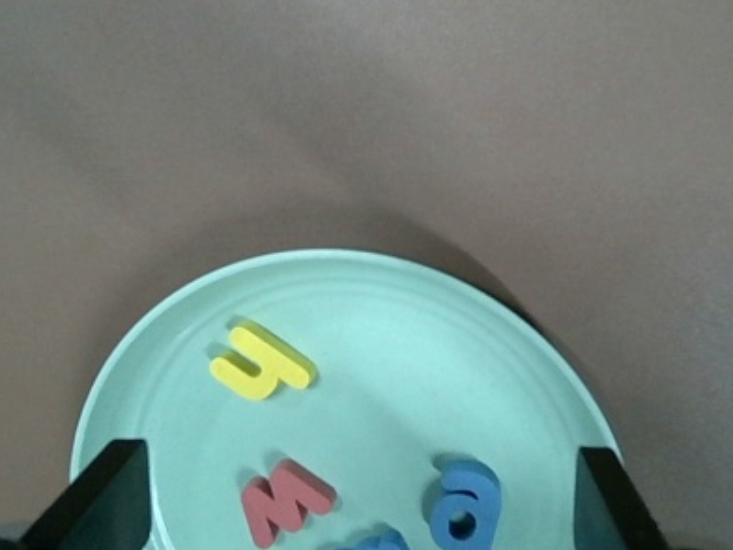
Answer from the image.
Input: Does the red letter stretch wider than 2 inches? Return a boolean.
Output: False
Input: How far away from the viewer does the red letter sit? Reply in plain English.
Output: It's roughly 10.6 inches from the lens.
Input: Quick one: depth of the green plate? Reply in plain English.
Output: That's 10.2 inches.
